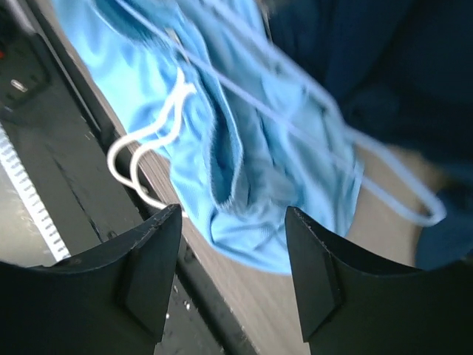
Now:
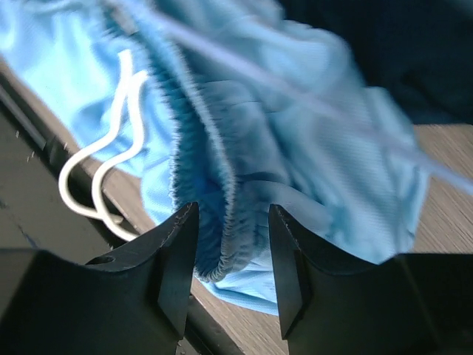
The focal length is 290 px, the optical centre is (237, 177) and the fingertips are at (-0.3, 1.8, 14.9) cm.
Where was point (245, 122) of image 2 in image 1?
[248, 126]
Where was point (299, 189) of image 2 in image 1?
[277, 170]
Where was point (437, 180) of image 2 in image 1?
[368, 190]
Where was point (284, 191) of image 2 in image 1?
[267, 170]
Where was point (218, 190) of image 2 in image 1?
[226, 166]
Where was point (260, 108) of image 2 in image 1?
[258, 118]
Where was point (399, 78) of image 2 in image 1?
[351, 109]
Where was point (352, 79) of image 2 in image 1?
[313, 104]
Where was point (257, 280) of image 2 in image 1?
[241, 234]
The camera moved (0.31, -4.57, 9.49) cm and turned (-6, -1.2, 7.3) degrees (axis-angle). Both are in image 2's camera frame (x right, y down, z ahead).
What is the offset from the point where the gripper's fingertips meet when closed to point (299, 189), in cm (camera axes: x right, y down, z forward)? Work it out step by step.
Same point in image 1: (277, 170)
Lens distortion: small
Corrected for the turn = (277, 170) rotated by (6, 1.2, -7.3) degrees = (280, 134)
Parallax in y = 134 − 189 = -55 px
Pixels from centre = 134 − 177 = -43 px
Depth = (focal length × move down − pixels from centre × move ahead) / parallax = (290 × (-4.57) − (-43) × 9.49) / (-55) = (-1325.3 − (-408.07)) / (-55) = -917.23 / (-55) = 16.7 cm
Right of the camera = (x − centre x) × depth / focal length = (299 − 237) × 16.7 / 290 = 3.6 cm
Down from the camera = (y − centre y) × depth / focal length = (189 − 177) × 16.7 / 290 = 0.7 cm
From the fingertips = (right, down, depth) − fingertips = (3.6, 0.7, 16.7) − (-0.3, 1.8, 14.9) = (3.9, -1.1, 1.8) cm
Between the fingers? no
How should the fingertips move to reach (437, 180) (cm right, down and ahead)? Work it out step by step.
Same point in image 1: (368, 190)
Lens distortion: small
Corrected for the turn = (368, 190) rotated by (6, 1.2, -7.3) degrees = (375, 142)
Parallax in x = 375 − 437 = -62 px
Pixels from centre = 375 − 237 = 138 px
Depth = (focal length × move right − pixels from centre × move ahead) / parallax = (290 × 0.31 − 138 × 9.49) / (-62) = (89.9 − 1309.62) / (-62) = -1219.72 / (-62) = 19.7 cm
Right of the camera ≈ 13.8 cm
Down from the camera ≈ 0.3 cm
From the fingertips = (right, down, depth) − fingertips = (13.8, 0.3, 19.7) − (-0.3, 1.8, 14.9) = (14.1, -1.5, 4.8) cm
Between the fingers? no
